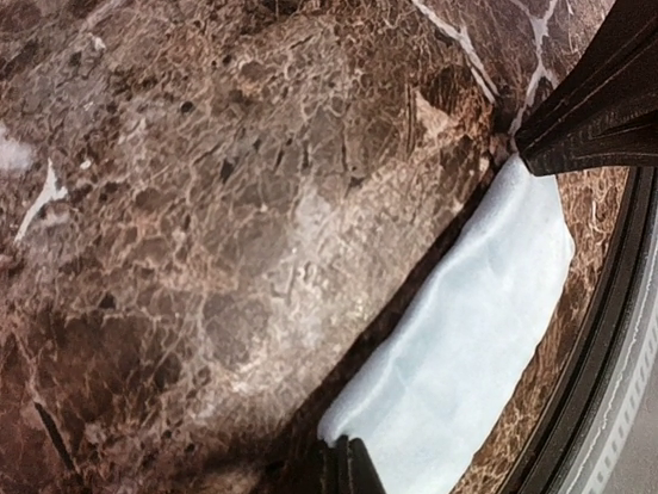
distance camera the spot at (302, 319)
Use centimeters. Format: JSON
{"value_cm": 9.8}

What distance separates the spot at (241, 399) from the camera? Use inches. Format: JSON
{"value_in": 3.5}

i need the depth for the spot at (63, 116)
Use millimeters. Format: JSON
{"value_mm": 71}

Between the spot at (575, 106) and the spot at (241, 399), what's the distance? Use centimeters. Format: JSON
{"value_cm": 12.8}

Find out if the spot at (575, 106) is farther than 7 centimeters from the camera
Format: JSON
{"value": true}

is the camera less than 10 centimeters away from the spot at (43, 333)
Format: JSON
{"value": true}

